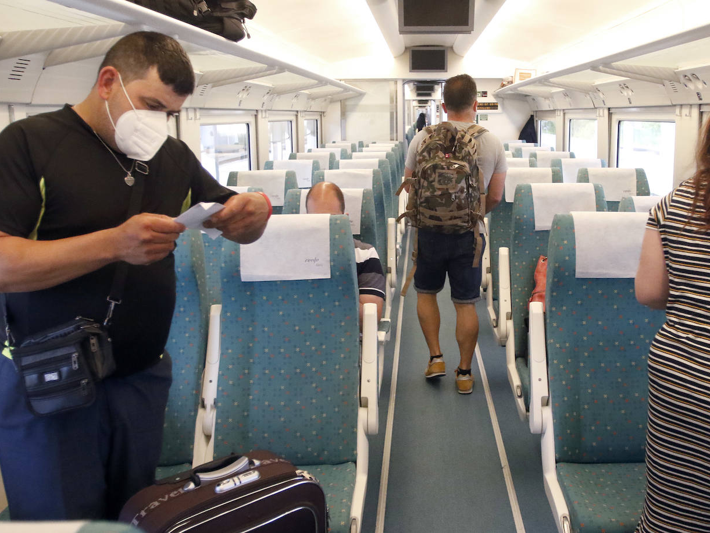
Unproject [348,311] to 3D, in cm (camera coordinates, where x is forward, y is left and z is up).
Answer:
(248, 2, -17)

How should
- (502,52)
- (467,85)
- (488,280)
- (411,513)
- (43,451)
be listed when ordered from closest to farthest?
(43,451) < (411,513) < (467,85) < (488,280) < (502,52)

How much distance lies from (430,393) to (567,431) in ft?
6.27

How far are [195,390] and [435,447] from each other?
1.51m

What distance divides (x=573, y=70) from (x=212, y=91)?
3.34 meters

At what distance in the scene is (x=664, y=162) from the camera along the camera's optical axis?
6911 mm

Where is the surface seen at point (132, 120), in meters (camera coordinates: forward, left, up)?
(1.57, 0.54, 0.35)

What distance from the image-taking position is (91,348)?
1483mm

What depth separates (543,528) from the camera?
2.78m

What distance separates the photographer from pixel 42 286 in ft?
4.47

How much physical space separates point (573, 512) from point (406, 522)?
3.18ft

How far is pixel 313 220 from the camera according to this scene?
8.07 ft

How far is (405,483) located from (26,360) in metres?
2.14

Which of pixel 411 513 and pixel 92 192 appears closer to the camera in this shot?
pixel 92 192

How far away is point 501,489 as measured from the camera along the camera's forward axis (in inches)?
122

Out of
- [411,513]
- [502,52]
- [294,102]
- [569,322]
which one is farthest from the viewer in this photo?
[502,52]

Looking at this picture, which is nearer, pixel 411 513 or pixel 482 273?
pixel 411 513

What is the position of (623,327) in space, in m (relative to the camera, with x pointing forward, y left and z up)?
(2.43, -0.99, -0.23)

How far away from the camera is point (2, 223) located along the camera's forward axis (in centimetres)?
133

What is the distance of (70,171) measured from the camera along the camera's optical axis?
58.1 inches

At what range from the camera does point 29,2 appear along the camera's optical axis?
261cm

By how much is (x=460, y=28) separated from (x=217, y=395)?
5.38 metres
